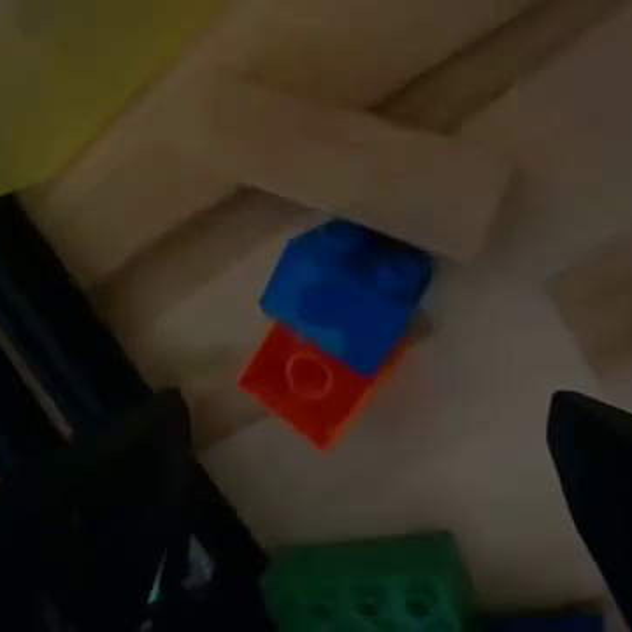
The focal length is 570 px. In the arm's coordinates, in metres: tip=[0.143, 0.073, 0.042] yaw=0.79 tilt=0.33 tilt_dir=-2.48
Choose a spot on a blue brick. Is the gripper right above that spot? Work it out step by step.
Blue brick: at (348, 288)
Where the gripper would land: (425, 334)
Error right in the picture ≈ -0.013 m
Error up in the picture ≈ 0.019 m
Picture right, in the arm's axes = (cos(yaw), sin(yaw)) = (cos(0.79), sin(0.79)) = (0.704, 0.710)
Picture up, in the arm's axes = (-sin(yaw), cos(yaw)) = (-0.710, 0.704)
Move = error right × picture right + error up × picture up = -0.013 × (0.704, 0.710) + 0.019 × (-0.710, 0.704) = (-0.023, 0.004) m
New position = tip + move = (0.143, 0.073) + (-0.023, 0.004) = (0.120, 0.077) m
Length of the move = √((-0.023)² + 0.004²) = 0.023 m
Lined up (within 0.02 m)? 0.023 ≥ 0.02, so no
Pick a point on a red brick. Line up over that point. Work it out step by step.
Red brick: at (313, 387)
Where the gripper would land: (425, 334)
Error right in the picture ≈ -0.024 m
Error up in the picture ≈ -0.010 m
Picture right, in the arm's axes = (cos(yaw), sin(yaw)) = (cos(0.79), sin(0.79)) = (0.704, 0.710)
Picture up, in the arm's axes = (-sin(yaw), cos(yaw)) = (-0.710, 0.704)
Move = error right × picture right + error up × picture up = -0.024 × (0.704, 0.710) + (-0.010) × (-0.710, 0.704) = (-0.010, -0.024) m
New position = tip + move = (0.143, 0.073) + (-0.010, -0.024) = (0.133, 0.049) m
Length of the move = √((-0.010)² + (-0.024)²) = 0.026 m
Lined up before the move (within 0.02 m)? 0.026 ≥ 0.02, so no
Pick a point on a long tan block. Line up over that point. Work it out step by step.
Long tan block: at (357, 158)
Where the gripper would land: (425, 334)
Error right in the picture ≈ -0.015 m
Error up in the picture ≈ 0.047 m
Picture right, in the arm's axes = (cos(yaw), sin(yaw)) = (cos(0.79), sin(0.79)) = (0.704, 0.710)
Picture up, in the arm's axes = (-sin(yaw), cos(yaw)) = (-0.710, 0.704)
Move = error right × picture right + error up × picture up = -0.015 × (0.704, 0.710) + 0.047 × (-0.710, 0.704) = (-0.044, 0.022) m
New position = tip + move = (0.143, 0.073) + (-0.044, 0.022) = (0.099, 0.095) m
Length of the move = √((-0.044)² + 0.022²) = 0.049 m
Lined up before the move (within 0.02 m)? 0.049 ≥ 0.02, so no
